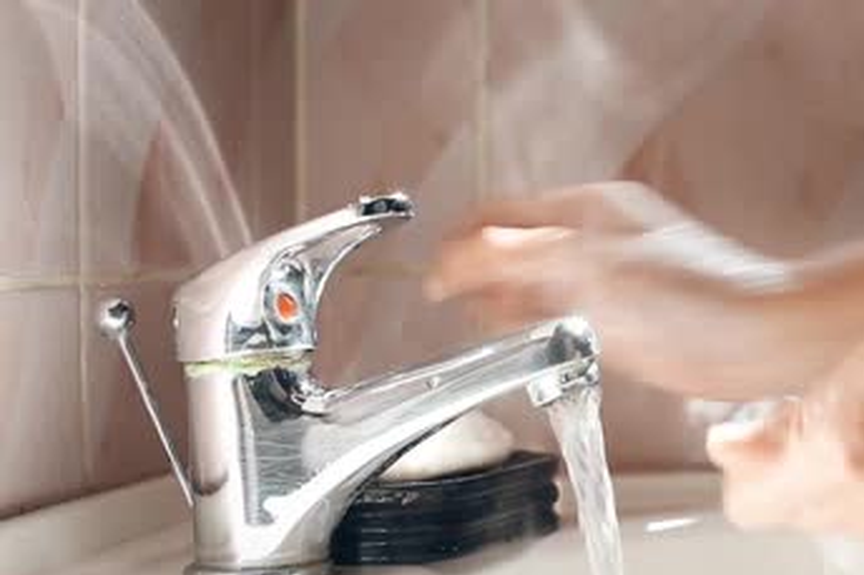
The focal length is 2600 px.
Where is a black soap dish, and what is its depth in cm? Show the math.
Position in the image: (448, 513)
Opposite edges: (330, 541), (556, 488)
Span in pixels = sqrt((556 - 330)**2 + (541 - 488)**2) = 232 px
Actual span ~ 8.7 cm
Depth = focal length * actual span / span in pixels = 2600 * 8.7 / 232 = 97.5 cm
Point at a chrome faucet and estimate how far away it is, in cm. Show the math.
Position in the image: (310, 425)
Opposite edges: (174, 465), (581, 320)
Span in pixels = sqrt((581 - 174)**2 + (465 - 320)**2) = 432 px
Actual span ~ 14.9 cm
Depth = focal length * actual span / span in pixels = 2600 * 14.9 / 432 = 89.7 cm
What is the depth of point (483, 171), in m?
1.189
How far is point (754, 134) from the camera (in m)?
1.202
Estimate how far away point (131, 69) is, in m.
0.984
